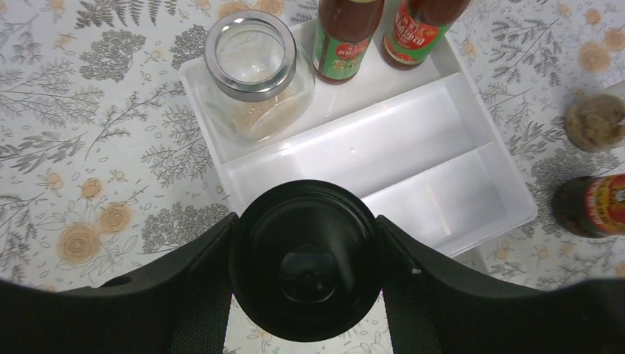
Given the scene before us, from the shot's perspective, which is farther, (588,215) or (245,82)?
(588,215)

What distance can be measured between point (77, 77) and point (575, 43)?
1.882ft

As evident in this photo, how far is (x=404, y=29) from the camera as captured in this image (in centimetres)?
29.7

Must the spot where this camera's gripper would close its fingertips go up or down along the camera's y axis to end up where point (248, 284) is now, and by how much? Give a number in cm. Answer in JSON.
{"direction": "down", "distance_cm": 1.9}

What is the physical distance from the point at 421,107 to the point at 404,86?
3.1 centimetres

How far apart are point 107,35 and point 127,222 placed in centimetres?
20.4

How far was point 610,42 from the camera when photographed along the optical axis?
384mm

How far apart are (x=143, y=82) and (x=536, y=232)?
1.494 ft

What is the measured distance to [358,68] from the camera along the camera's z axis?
0.339 meters

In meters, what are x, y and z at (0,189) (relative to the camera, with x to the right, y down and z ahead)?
(-0.309, 0.009, 0.309)

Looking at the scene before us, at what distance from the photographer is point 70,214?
0.310m

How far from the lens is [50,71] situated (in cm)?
33.0

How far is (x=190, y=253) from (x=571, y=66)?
473 mm

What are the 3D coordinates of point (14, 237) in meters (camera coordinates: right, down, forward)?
(-0.290, 0.055, 0.304)

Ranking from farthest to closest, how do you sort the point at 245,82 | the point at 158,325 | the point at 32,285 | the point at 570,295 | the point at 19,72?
the point at 19,72 → the point at 32,285 → the point at 245,82 → the point at 158,325 → the point at 570,295

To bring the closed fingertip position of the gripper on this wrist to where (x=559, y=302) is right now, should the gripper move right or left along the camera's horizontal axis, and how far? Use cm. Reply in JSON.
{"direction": "right", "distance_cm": 3.6}

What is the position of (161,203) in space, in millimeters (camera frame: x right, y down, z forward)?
(-155, 23, 318)

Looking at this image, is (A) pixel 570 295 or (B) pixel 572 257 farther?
(B) pixel 572 257

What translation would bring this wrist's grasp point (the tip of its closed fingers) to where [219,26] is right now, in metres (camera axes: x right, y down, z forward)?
(-0.068, -0.133, 0.085)

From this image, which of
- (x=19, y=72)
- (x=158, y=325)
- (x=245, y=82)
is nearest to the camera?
(x=158, y=325)

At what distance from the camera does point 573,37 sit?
381mm

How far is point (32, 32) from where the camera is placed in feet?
1.098

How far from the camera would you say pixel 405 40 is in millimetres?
307

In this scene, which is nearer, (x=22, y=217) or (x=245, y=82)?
(x=245, y=82)

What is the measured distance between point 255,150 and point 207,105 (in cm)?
6.8

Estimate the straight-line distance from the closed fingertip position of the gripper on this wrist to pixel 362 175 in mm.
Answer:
196

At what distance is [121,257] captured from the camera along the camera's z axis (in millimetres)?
308
